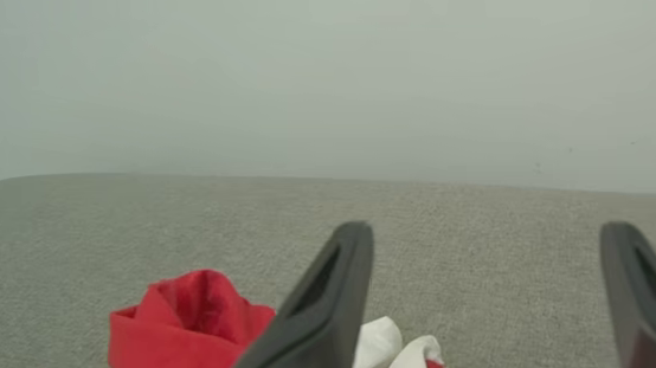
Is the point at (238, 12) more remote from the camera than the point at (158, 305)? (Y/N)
Y
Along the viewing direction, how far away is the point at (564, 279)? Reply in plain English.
I'd estimate 34.5 cm.
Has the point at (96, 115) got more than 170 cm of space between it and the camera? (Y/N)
N
